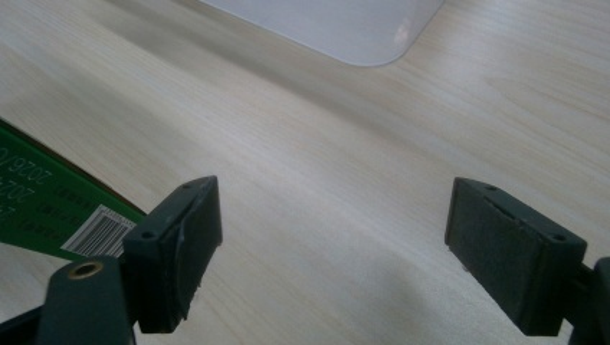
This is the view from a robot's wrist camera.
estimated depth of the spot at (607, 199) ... 14.4 centimeters.
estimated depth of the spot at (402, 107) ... 17.4 centimeters.
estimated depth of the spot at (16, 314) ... 13.3 centimeters.
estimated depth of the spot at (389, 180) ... 15.4 centimeters.
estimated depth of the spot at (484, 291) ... 13.0 centimeters.
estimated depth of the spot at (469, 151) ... 15.9 centimeters.
